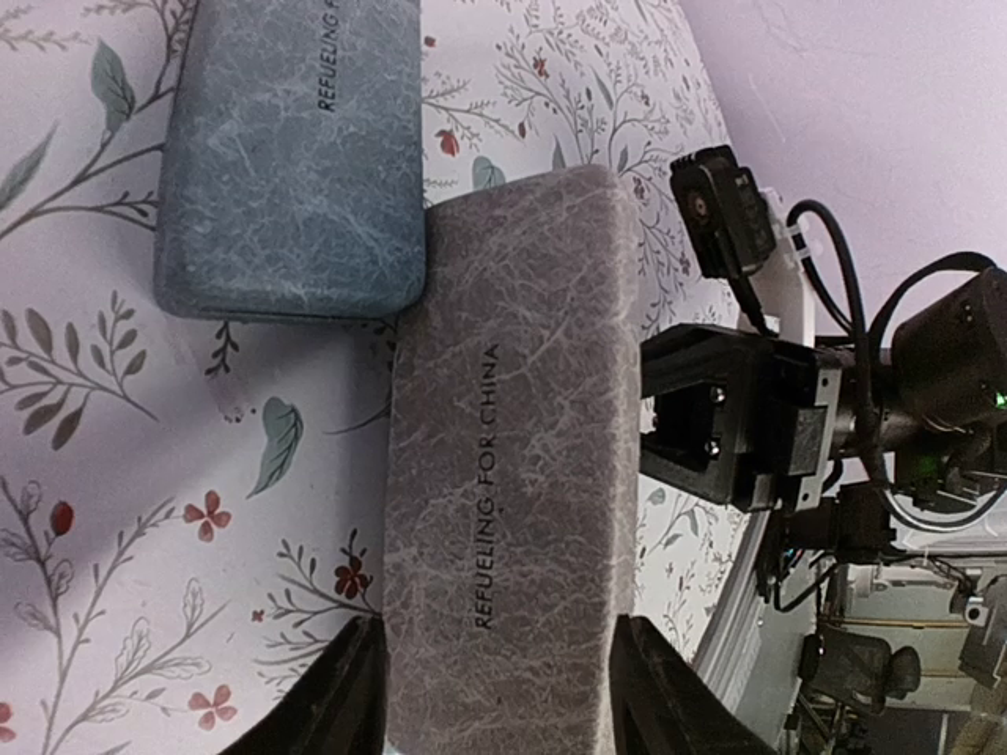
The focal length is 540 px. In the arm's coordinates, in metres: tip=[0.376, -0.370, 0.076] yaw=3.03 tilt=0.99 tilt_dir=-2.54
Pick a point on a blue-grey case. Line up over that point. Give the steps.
Blue-grey case: pixel (291, 219)
Spot straight below the gripper: (312, 572)
Gap right in the image ≈ -0.028 m
Gap up in the image ≈ 0.086 m
Image right, in the arm's axes = (cos(yaw), sin(yaw)) = (cos(3.03), sin(3.03)) = (-0.994, 0.111)
Image up, in the arm's axes = (-sin(yaw), cos(yaw)) = (-0.111, -0.994)
Move = gap right * image right + gap up * image up = -0.028 * (-0.994, 0.111) + 0.086 * (-0.111, -0.994) = (0.018, -0.089) m
Goal = tip + move = (0.376, -0.370) + (0.018, -0.089) = (0.394, -0.459) m
Length of the move = sqrt(0.018^2 + (-0.089)^2) = 0.091 m
Lined up before moving (within 0.02 m)? 0.091 >= 0.02, so no
